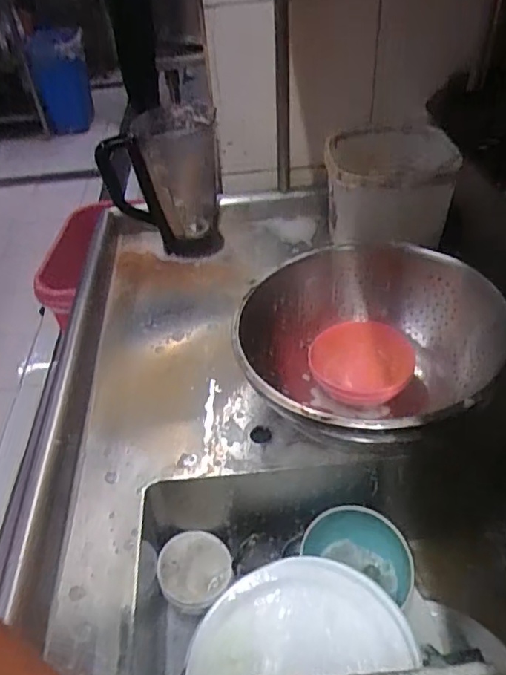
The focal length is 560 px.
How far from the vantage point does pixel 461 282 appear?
74.2cm

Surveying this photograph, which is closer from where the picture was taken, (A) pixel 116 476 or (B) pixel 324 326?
(A) pixel 116 476

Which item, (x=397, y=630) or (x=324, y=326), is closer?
(x=397, y=630)

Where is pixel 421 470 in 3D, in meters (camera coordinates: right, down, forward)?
(0.226, 0.178, 0.756)

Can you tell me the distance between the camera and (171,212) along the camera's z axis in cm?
100.8

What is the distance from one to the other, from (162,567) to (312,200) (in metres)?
0.721

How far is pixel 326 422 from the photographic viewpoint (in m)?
0.575

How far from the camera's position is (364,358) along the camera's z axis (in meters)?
0.787

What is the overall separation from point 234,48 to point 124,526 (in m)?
0.828

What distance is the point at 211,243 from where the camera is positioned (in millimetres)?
1071

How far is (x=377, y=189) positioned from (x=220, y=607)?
64.3 cm

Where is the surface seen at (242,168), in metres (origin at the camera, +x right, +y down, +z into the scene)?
(-0.022, -0.341, 1.125)

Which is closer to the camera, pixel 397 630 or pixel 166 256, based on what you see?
pixel 397 630

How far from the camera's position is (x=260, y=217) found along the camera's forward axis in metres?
1.121

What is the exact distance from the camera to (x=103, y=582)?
60.9 cm

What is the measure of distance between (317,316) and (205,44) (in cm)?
54.4

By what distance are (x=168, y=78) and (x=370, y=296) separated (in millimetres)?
1620

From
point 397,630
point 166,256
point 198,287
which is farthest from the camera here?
point 166,256

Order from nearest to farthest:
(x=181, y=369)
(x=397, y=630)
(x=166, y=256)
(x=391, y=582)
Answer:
(x=397, y=630), (x=391, y=582), (x=181, y=369), (x=166, y=256)

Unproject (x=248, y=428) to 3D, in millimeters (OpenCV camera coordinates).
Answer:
(-6, 121, 746)

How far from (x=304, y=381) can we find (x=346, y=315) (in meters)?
0.126

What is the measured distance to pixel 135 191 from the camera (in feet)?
3.224

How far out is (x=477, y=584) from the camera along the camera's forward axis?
0.822m
